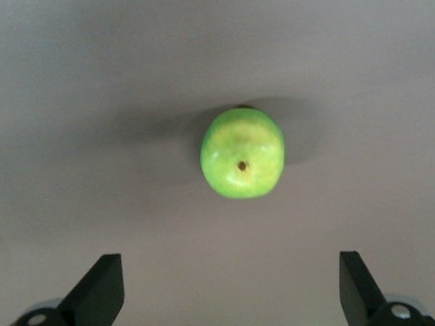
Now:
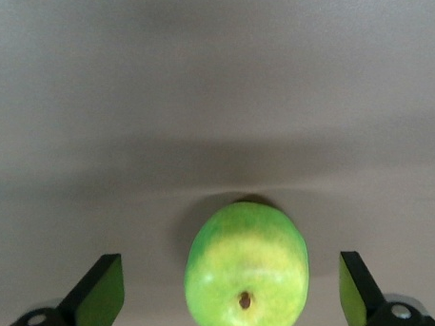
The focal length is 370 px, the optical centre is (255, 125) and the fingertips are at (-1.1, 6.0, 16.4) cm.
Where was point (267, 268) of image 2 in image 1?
[255, 141]
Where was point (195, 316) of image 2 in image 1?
[209, 180]
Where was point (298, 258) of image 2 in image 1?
[275, 135]
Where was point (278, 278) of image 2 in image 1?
[262, 147]
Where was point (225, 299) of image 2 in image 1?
[228, 165]
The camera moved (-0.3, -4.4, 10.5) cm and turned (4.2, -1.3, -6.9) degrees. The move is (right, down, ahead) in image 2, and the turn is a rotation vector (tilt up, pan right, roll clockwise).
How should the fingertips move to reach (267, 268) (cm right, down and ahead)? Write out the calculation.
Match in image 1: (255, 141)
Lens distortion: small
With the camera's turn undone = (255, 141) rotated by (-4.2, 1.3, 6.9) degrees = (260, 169)
Parallax in y = 169 − 268 = -99 px
Pixels from centre = 169 − 125 = 44 px
Depth = (focal length × move down − pixels from centre × move ahead) ÷ parallax = (370 × (-4.4) − 44 × 10.5) ÷ (-99) = (-1628 − 462) ÷ (-99) = -2090 ÷ (-99) = 21.1 cm
Right of the camera = (x − centre x) × depth ÷ focal length = (267 − 255) × 21.1 ÷ 370 = 0.7 cm
Down from the camera = (y − centre y) × depth ÷ focal length = (268 − 125) × 21.1 ÷ 370 = 8.2 cm
Offset = (right, down, depth) − fingertips = (0.7, 8.2, 21.1) − (-1.1, 6.0, 16.4) = (1.8, 2.2, 4.7) cm
Would closing now pinch that exact spot? no
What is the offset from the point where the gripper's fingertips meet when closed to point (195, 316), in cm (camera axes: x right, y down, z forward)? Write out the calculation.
Match in image 1: (209, 180)
Lens distortion: small
With the camera's turn undone = (209, 180) rotated by (-4.2, 1.3, 6.9) degrees = (209, 202)
Parallax in y = 202 − 316 = -114 px
Pixels from centre = 202 − 125 = 77 px
Depth = (focal length × move down − pixels from centre × move ahead) ÷ parallax = (370 × (-4.4) − 77 × 10.5) ÷ (-114) = (-1628 − 808.5) ÷ (-114) = -2436.5 ÷ (-114) = 21.4 cm
Right of the camera ≈ -3.5 cm
Down from the camera ≈ 11.2 cm
Offset = (right, down, depth) − fingertips = (-3.5, 11.2, 21.4) − (-1.1, 6.0, 16.4) = (-2.4, 5.2, 5.0) cm
Would closing now pinch that exact spot? no
